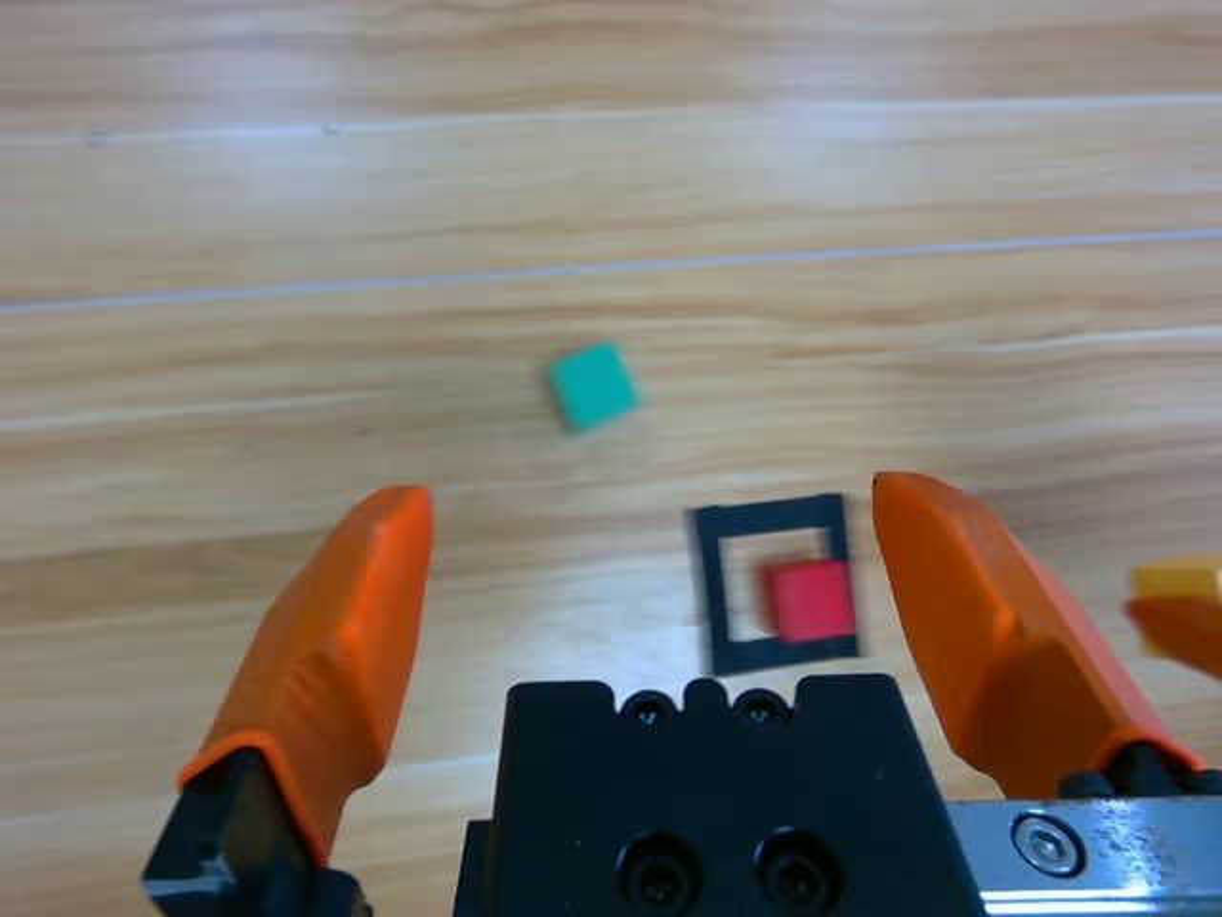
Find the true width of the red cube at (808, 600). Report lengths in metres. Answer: 0.05m.
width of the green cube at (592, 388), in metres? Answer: 0.04m.
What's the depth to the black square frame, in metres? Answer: 0.46m.
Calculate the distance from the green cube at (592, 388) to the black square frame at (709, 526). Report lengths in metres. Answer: 0.11m.
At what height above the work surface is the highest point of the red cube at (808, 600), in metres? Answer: 0.04m.
